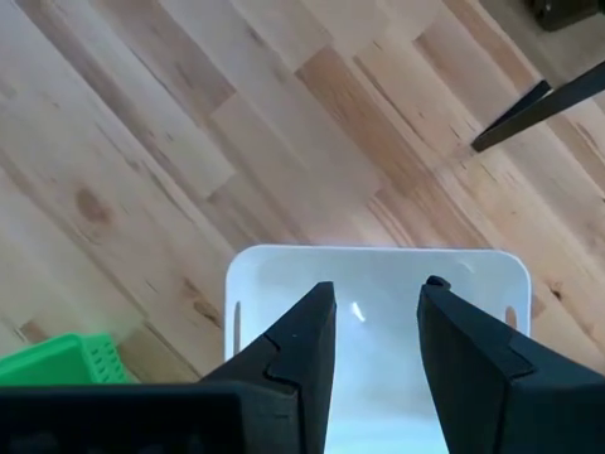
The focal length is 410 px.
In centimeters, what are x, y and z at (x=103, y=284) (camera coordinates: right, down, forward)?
(-16.2, 4.7, 35.1)

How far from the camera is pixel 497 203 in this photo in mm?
329

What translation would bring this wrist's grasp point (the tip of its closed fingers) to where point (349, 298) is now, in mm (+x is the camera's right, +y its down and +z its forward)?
(19, 40, 229)

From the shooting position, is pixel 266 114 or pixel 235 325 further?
pixel 266 114

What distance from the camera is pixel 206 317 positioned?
346 millimetres

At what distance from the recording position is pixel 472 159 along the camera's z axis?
33.0 centimetres

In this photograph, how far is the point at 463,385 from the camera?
0.073 m

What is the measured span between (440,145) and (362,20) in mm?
123

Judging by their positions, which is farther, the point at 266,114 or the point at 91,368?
the point at 266,114

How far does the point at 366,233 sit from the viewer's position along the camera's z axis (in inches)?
13.26

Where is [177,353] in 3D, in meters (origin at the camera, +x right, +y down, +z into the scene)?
(-0.103, 0.105, 0.347)

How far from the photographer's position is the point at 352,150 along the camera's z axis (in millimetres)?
337

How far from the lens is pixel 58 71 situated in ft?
1.157

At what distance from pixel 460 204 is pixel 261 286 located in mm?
179

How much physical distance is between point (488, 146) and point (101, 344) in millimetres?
338

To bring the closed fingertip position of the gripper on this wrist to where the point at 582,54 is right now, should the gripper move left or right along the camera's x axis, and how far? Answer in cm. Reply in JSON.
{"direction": "right", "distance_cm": 10.7}

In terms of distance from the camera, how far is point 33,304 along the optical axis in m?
0.355

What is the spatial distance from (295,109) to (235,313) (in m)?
0.172

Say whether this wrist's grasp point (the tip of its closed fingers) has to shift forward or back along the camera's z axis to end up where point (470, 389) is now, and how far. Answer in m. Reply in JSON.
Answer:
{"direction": "back", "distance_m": 0.037}

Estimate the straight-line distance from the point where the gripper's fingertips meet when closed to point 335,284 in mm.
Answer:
231

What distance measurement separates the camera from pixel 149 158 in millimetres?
348

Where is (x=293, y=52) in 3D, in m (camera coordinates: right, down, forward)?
(-0.007, -0.145, 0.340)

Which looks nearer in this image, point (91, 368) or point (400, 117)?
point (91, 368)

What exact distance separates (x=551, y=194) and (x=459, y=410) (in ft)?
1.035

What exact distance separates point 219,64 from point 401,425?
1.099 ft
